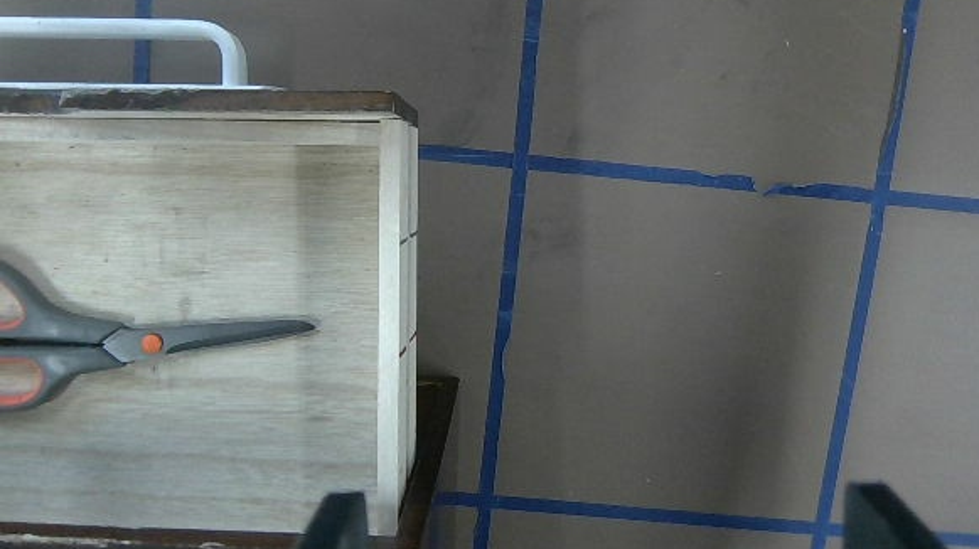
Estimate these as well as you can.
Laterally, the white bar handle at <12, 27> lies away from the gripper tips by 25.8 cm to the left.
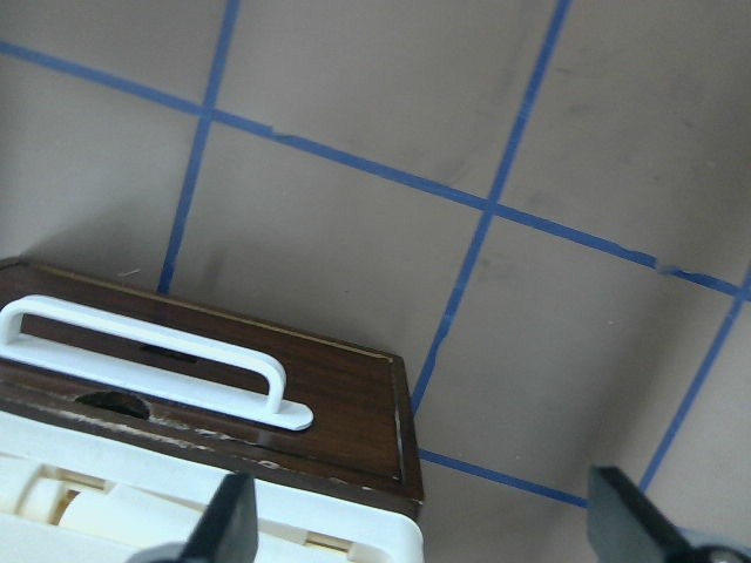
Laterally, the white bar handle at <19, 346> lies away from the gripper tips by 22.3 cm to the left.
